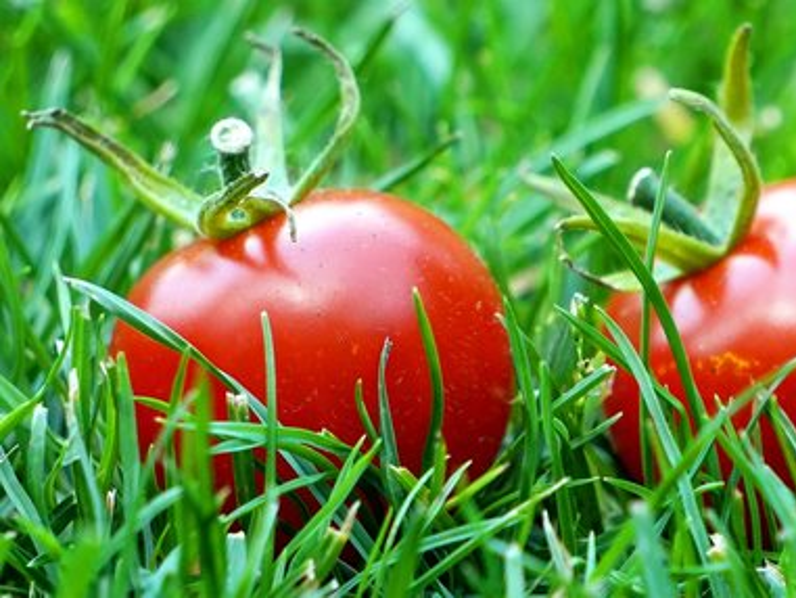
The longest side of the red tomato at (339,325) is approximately 1.3 inches.
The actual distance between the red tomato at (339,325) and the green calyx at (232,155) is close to 0.7 inches.
